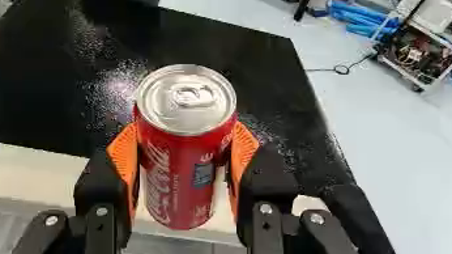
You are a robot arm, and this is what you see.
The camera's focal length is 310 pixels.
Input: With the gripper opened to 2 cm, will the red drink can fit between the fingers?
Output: no
